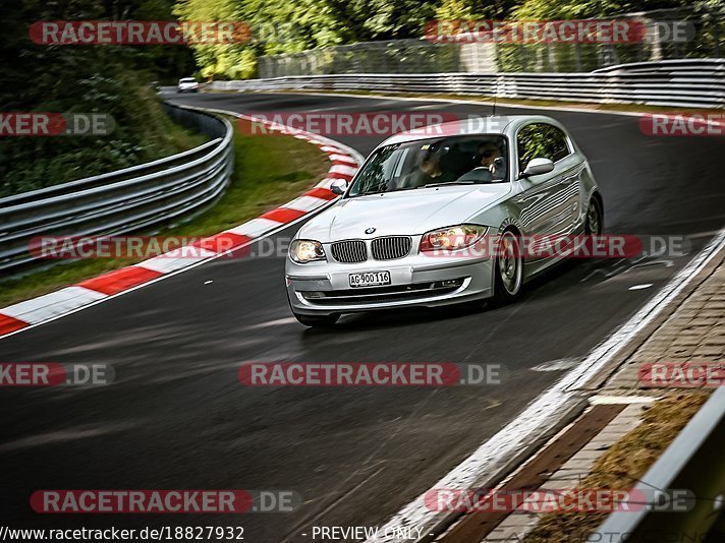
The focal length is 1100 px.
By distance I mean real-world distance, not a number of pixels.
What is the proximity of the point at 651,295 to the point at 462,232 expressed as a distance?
154cm

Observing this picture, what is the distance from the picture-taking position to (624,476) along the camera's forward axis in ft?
14.9

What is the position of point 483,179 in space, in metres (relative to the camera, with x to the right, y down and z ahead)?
(1.04, -0.79, 9.46)

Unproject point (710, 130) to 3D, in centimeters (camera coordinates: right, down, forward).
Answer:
(662, -269, 2092)

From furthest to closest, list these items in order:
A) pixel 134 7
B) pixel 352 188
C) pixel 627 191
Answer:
pixel 134 7 > pixel 627 191 > pixel 352 188

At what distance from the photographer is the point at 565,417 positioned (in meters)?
5.67

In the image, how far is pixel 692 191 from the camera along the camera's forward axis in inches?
545

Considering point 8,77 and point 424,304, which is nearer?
point 424,304

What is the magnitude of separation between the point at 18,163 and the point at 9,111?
1793 mm

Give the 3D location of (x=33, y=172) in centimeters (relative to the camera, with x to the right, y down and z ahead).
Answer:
(-553, -167, 1851)

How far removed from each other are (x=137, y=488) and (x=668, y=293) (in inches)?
183

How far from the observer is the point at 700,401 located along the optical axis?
540 cm

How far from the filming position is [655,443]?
4.88m

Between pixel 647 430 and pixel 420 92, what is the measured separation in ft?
130

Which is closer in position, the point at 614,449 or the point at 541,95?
the point at 614,449

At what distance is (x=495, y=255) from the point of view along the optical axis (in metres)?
8.51

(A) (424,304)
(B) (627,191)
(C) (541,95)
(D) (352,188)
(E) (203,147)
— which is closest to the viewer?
(A) (424,304)

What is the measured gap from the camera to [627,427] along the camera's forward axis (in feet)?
17.3

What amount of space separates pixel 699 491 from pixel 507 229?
6.23 meters

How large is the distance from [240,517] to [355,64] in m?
50.7

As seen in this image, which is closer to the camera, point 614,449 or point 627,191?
point 614,449

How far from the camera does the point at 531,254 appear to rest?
9236 millimetres

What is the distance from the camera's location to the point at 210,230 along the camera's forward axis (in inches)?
655
